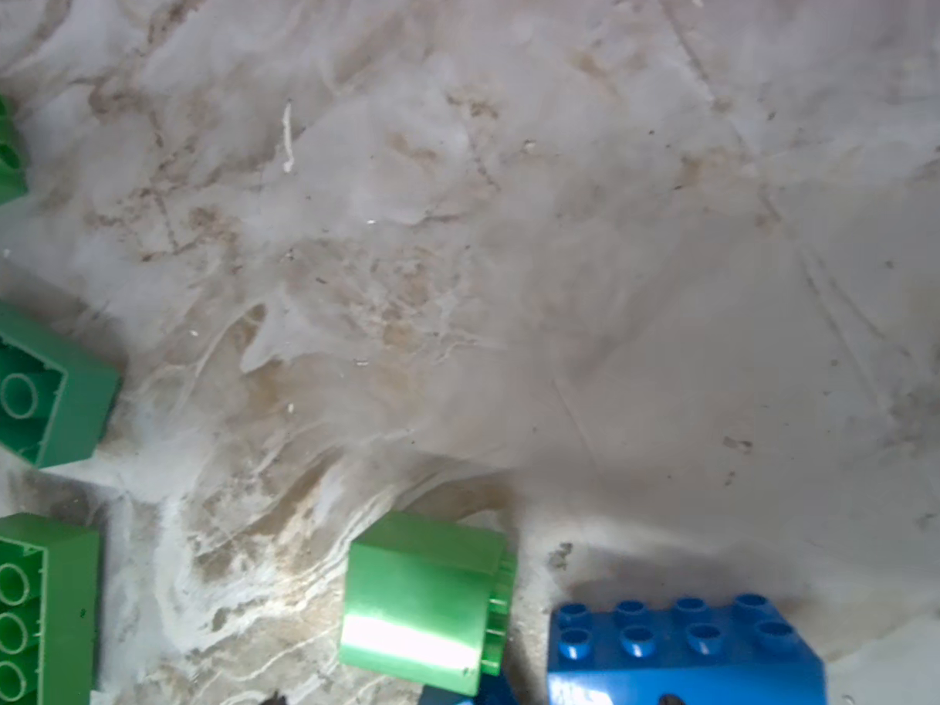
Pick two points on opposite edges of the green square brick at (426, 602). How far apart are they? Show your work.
Real size ≈ 4.4 cm
Opposite edges: (345, 585), (507, 619)
Size in pixels = √((507 - 345)² + (619 - 585)²) = 166 px
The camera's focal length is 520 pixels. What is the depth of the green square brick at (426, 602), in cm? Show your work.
Depth = focal length × real size / size in pixels = 520 × 4.4 / 166 = 13.8 cm
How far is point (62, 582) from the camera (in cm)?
17.0
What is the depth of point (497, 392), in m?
0.156
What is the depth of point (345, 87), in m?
0.154
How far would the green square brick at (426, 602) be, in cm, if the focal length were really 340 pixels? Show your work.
Depth = focal length × real size / size in pixels = 340 × 4.4 / 166 = 9.0 cm
